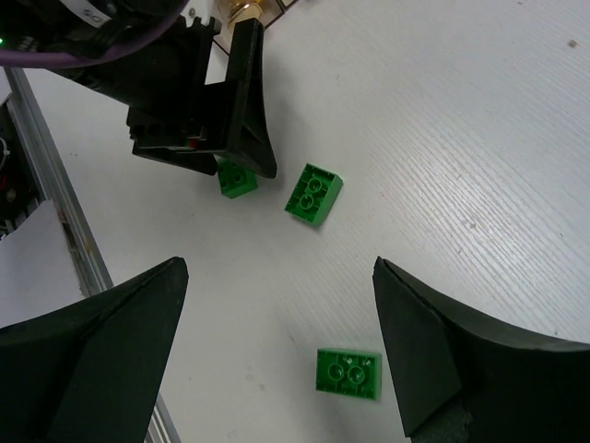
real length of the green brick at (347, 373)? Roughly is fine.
2 inches.
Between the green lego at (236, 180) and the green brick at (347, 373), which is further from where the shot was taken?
The green lego.
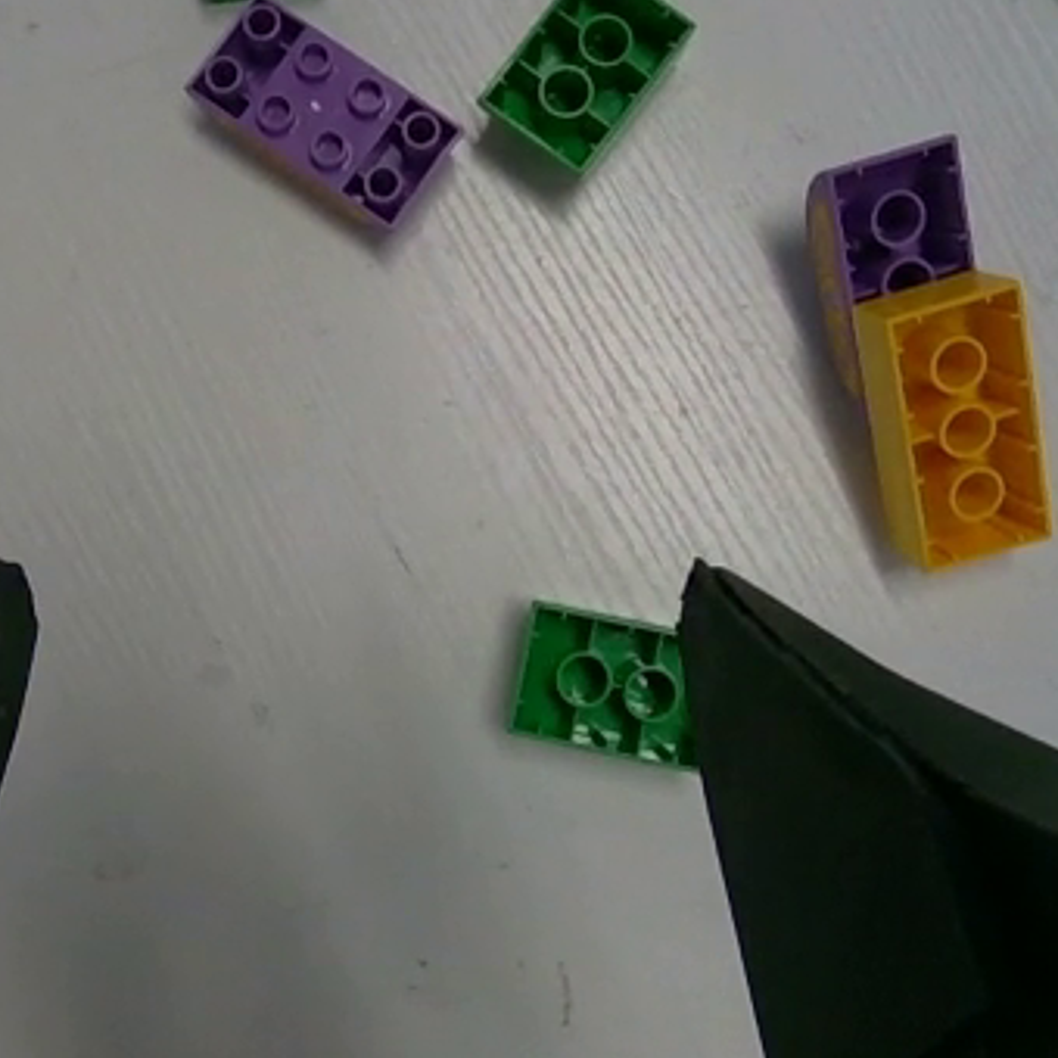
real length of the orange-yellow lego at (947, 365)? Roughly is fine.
3 inches.
